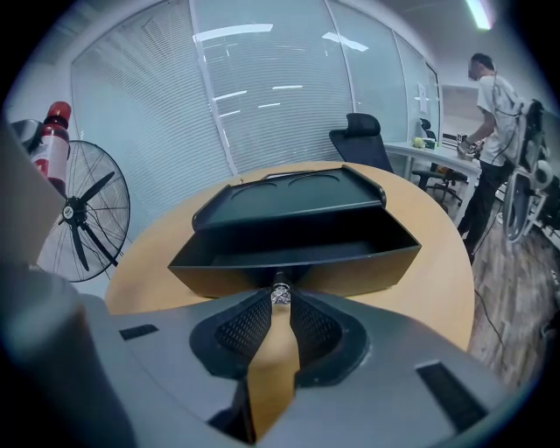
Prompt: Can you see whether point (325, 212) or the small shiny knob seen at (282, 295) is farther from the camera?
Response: point (325, 212)

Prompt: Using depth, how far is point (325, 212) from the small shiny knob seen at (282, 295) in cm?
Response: 9.2 centimetres

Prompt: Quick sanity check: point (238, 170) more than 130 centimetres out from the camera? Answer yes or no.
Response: no

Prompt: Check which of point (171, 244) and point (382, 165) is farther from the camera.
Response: point (382, 165)

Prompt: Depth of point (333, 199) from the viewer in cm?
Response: 14.9 centimetres

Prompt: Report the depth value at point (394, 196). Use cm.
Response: 25.0 centimetres

